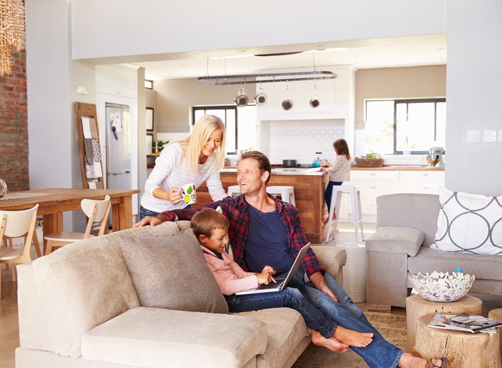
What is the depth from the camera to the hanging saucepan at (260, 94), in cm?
807.8
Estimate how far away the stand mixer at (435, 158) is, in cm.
846.9
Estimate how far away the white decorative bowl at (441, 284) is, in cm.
273.4
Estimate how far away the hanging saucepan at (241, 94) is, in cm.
777.0
